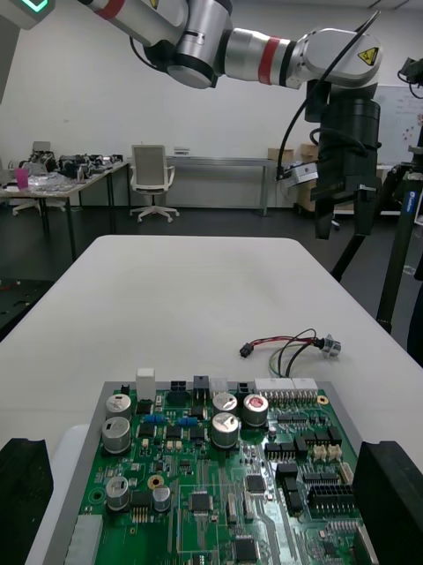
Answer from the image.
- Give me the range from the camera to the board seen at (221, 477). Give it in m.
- Roughly 0.212 meters
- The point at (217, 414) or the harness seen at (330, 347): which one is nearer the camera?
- The point at (217, 414)
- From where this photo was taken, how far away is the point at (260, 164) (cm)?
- Roughly 481.2 centimeters
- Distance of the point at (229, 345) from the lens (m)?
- Roughly 0.606 meters
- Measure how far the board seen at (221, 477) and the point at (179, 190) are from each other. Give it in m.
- Roughly 4.990 meters
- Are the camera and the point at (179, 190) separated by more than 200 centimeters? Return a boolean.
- True
